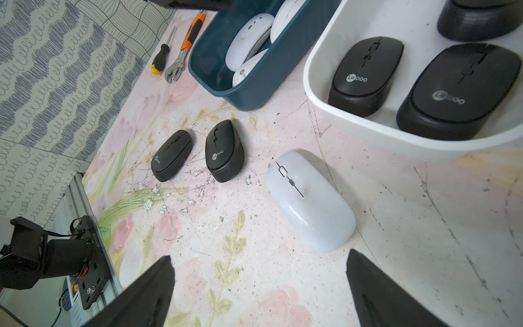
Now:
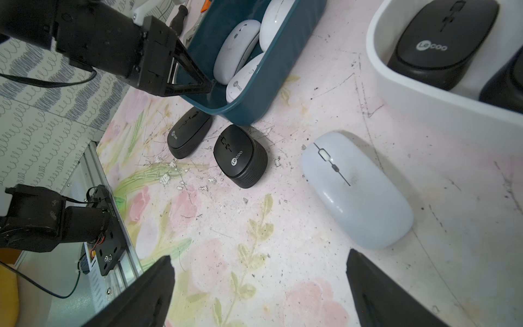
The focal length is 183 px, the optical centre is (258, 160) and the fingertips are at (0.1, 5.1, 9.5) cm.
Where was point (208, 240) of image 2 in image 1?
[189, 260]
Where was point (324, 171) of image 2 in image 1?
[284, 185]
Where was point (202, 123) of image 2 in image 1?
[184, 146]
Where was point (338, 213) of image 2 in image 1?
[296, 222]
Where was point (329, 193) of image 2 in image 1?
[288, 205]
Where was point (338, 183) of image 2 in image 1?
[294, 195]
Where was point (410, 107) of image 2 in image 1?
[345, 127]
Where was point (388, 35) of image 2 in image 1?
[326, 70]
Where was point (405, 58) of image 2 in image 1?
[339, 88]
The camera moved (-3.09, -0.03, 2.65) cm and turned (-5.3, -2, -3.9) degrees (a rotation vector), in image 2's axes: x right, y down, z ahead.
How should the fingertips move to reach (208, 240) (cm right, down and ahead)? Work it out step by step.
Same point in image 1: (189, 260)
Lens distortion: small
With the camera's turn undone = (189, 260) rotated by (5.3, 2, 3.9) degrees = (193, 234)
Disparity in x = 193 - 208 = -15 px
Pixels from centre = 193 - 258 = -65 px
Depth = (focal length * move right - pixels from centre * move ahead) / disparity = (183 * (-3.09) - (-65) * 2.65) / (-15) = (-565.47 - (-172.25)) / (-15) = -393.22 / (-15) = 26.2 cm
Right of the camera: about -7.1 cm
Down from the camera: about 10.7 cm
From the fingertips = (right, down, depth) - fingertips = (-7.1, 10.7, 26.2) - (0.1, 5.1, 9.5) = (-7.2, 5.6, 16.7) cm
If I closed now, would that point be between the fingertips? no
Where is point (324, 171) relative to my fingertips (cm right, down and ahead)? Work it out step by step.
Same point in image 1: (284, 185)
Lens distortion: small
With the camera's turn undone = (284, 185) rotated by (5.3, 2, 3.9) degrees = (289, 170)
Disparity in x = 289 - 324 = -35 px
Pixels from centre = 289 - 258 = 31 px
Depth = (focal length * move right - pixels from centre * move ahead) / disparity = (183 * (-3.09) - 31 * 2.65) / (-35) = (-565.47 - 82.15) / (-35) = -647.62 / (-35) = 18.5 cm
Right of the camera = (x - centre x) * depth / focal length = (324 - 258) * 18.5 / 183 = 6.7 cm
Down from the camera = (y - centre y) * depth / focal length = (171 - 160) * 18.5 / 183 = 1.1 cm
From the fingertips = (right, down, depth) - fingertips = (6.7, 1.1, 18.5) - (0.1, 5.1, 9.5) = (6.6, -4.0, 9.0) cm
If I closed now, would that point be between the fingertips? no
